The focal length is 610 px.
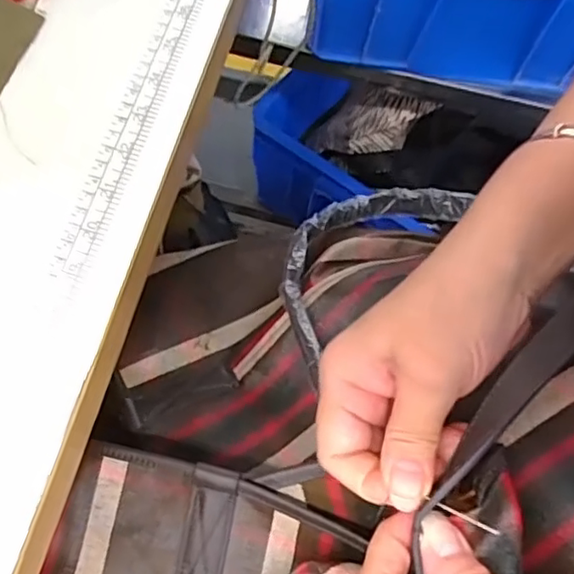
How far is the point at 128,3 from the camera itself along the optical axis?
375 millimetres

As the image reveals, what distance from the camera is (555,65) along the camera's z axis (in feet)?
2.238

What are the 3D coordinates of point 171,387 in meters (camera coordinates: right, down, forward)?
(-0.079, 0.070, 0.407)

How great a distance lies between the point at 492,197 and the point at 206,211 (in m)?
0.320

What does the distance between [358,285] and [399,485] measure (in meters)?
0.166

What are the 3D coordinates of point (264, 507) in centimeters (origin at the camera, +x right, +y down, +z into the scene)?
(-1.2, 11.8, 31.6)

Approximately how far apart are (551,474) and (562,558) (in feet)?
0.120

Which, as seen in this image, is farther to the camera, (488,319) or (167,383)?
(167,383)

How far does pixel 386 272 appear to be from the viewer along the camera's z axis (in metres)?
0.397

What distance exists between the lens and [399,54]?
690 mm

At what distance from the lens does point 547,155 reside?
0.289 meters

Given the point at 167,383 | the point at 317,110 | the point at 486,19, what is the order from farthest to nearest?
the point at 317,110
the point at 486,19
the point at 167,383

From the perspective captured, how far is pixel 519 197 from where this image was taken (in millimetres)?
278

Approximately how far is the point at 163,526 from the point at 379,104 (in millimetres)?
649

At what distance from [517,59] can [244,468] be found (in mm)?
525

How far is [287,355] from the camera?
0.394 meters

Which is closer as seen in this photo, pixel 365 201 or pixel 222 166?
pixel 365 201

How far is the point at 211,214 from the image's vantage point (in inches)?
22.09

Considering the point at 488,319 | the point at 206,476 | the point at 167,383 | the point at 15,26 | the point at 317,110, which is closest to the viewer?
the point at 488,319

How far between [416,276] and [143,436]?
8.39 inches

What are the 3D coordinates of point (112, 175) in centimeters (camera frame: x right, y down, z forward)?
(-9.3, -5.9, 32.3)

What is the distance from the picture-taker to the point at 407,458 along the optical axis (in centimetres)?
25.2

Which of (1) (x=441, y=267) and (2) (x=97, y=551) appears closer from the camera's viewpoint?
(1) (x=441, y=267)
